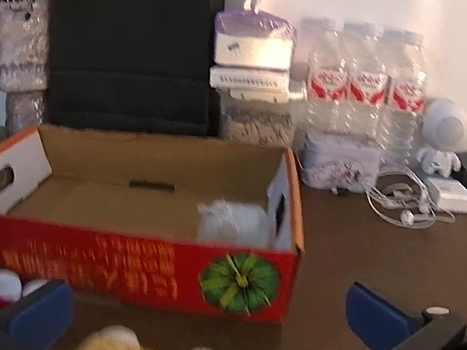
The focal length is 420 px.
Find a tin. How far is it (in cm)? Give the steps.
Position in the image: (343, 162)
Endpoints: (336, 191), (345, 135)
Size in pixels = √((345 - 336)² + (191 - 135)²) = 57 px
Physical size ≈ 8.0 cm
Depth = focal length · physical size / size in pixels = 420 · 8.0 / 57 = 58.9 cm
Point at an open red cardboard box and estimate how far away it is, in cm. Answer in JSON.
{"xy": [117, 256], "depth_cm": 30.7}
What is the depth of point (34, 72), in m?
0.613
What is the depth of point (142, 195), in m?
0.510
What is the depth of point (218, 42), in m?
0.518
